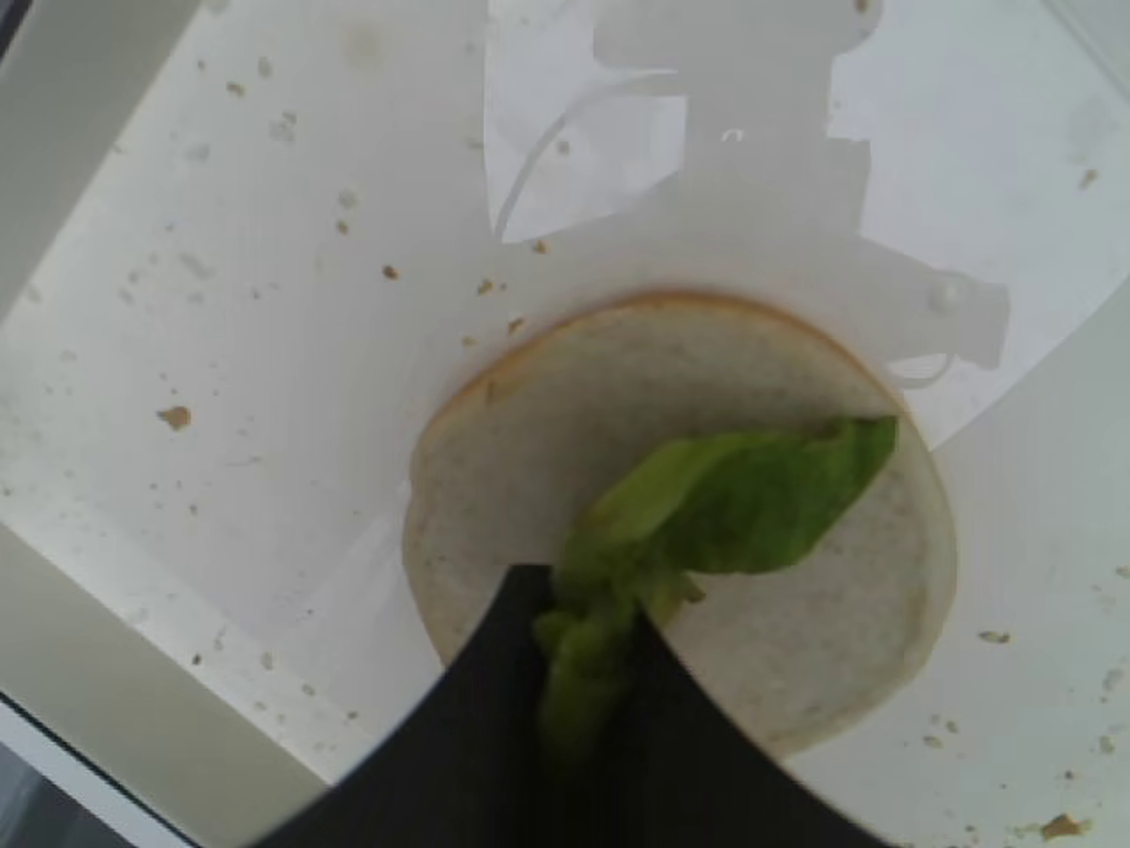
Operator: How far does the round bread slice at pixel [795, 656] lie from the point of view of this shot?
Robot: That's 0.153 m.
